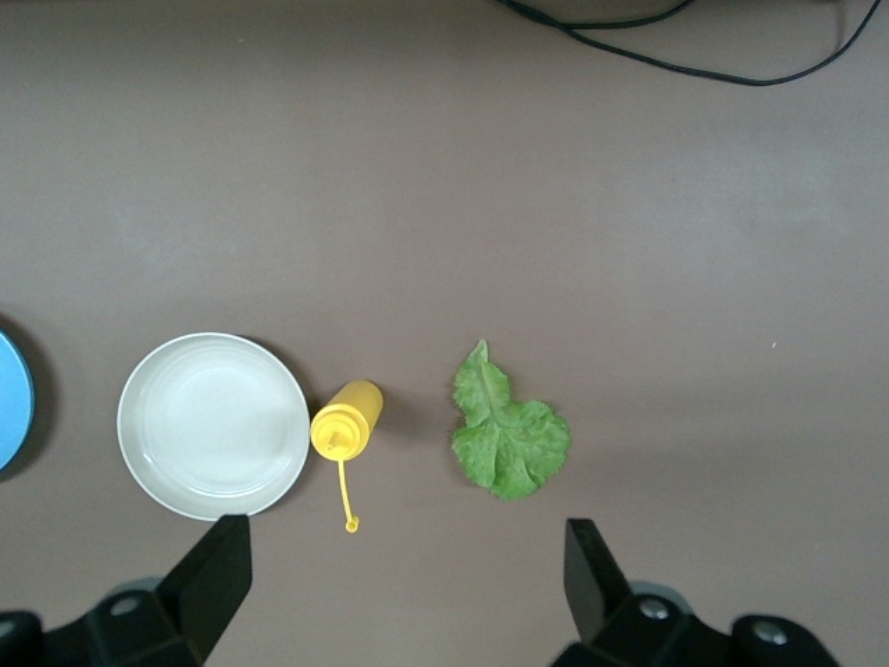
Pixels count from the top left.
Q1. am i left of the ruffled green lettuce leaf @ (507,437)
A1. yep

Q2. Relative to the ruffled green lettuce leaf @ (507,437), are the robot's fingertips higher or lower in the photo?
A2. lower

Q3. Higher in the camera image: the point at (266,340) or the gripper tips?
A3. the point at (266,340)

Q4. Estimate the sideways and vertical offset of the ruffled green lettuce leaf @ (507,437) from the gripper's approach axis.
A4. 78 millimeters right; 94 millimeters down

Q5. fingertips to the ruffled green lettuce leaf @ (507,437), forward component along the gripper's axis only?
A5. 396 millimeters

